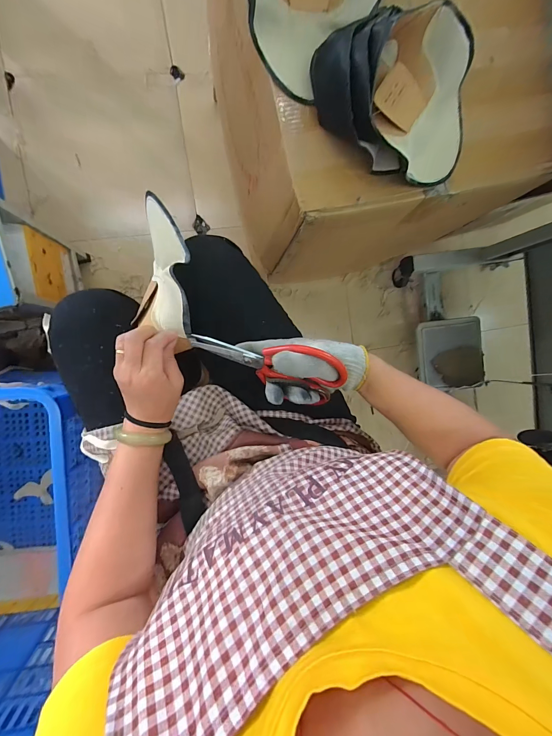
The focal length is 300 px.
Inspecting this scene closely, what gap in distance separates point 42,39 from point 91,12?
0.172m

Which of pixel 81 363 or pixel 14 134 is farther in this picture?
pixel 14 134

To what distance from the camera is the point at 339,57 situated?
0.385 m

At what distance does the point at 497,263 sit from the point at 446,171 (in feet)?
2.831

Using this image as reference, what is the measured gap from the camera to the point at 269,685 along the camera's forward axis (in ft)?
0.525

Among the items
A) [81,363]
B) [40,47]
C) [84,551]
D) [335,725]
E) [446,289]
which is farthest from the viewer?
[446,289]

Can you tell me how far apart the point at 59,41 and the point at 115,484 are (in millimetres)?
1350

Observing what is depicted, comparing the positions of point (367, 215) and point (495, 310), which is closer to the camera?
point (367, 215)

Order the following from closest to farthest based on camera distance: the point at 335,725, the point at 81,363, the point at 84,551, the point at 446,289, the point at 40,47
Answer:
1. the point at 335,725
2. the point at 84,551
3. the point at 81,363
4. the point at 40,47
5. the point at 446,289

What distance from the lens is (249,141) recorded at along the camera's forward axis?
0.614 m

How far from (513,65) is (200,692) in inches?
33.36

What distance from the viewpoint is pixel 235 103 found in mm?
638

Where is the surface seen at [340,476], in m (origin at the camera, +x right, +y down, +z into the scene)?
(0.054, 0.090, 0.255)

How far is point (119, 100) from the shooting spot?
3.151 ft

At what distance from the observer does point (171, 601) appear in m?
0.214

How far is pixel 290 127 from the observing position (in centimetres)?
44.6

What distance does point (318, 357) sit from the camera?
1.115ft

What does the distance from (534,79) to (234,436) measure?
73.6cm

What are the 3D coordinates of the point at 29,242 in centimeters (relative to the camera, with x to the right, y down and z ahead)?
(-55.5, -28.3, 68.5)

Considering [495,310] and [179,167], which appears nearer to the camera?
[179,167]

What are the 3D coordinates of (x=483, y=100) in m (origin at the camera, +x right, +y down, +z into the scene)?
(0.351, -0.452, 0.511)

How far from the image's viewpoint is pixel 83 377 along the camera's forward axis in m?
0.401

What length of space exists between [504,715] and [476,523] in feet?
0.273
